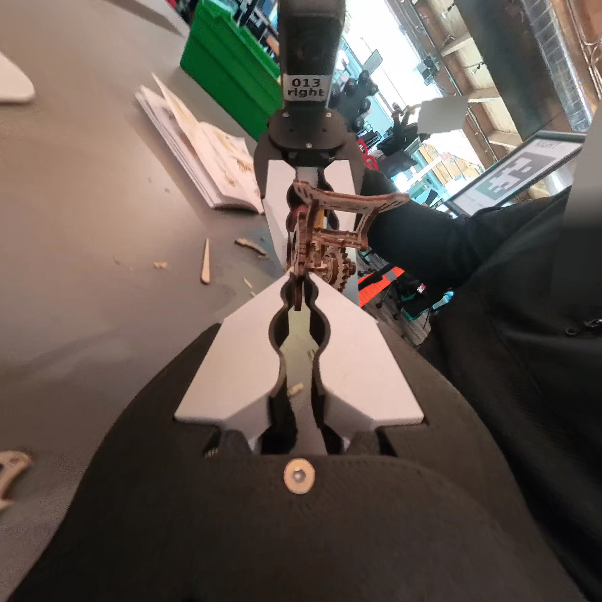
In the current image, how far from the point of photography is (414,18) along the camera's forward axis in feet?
15.938

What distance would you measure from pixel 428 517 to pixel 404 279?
9.311 ft

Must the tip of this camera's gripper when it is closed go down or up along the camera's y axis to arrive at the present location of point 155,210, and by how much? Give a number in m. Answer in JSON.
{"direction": "up", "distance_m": 0.062}

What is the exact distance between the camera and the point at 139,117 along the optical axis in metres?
0.271

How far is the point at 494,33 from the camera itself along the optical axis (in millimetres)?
2978

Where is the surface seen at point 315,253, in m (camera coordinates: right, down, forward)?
(0.008, -0.027, 0.144)

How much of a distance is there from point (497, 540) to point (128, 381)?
15.5 centimetres

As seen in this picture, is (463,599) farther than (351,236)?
No

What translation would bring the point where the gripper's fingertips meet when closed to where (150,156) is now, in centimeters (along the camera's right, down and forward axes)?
(-14.8, -12.7, 9.7)

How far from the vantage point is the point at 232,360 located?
0.079 m

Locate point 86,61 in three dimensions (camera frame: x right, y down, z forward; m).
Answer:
(-0.218, -0.243, 0.257)

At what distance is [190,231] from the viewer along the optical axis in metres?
0.231

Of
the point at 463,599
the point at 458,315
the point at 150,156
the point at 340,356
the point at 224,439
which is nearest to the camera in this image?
the point at 463,599

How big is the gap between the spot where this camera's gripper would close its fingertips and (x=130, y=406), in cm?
10.6

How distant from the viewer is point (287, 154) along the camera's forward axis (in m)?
0.232

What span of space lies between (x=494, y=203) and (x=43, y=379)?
954 mm

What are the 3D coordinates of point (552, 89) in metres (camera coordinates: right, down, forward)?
(3.090, -2.598, 3.098)

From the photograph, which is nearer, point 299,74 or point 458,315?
point 299,74

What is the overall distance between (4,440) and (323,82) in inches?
11.50

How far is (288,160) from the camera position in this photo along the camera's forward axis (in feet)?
0.773

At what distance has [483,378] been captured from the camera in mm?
253

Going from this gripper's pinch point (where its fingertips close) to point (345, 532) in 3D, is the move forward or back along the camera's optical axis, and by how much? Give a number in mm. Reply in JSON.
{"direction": "back", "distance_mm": 109}

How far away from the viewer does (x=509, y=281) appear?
11.04 inches

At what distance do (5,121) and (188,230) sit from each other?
0.123m

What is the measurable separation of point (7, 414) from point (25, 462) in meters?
0.021

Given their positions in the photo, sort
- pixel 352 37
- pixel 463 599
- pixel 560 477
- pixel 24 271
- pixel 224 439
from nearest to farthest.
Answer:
1. pixel 463 599
2. pixel 224 439
3. pixel 24 271
4. pixel 560 477
5. pixel 352 37

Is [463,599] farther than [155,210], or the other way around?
[155,210]
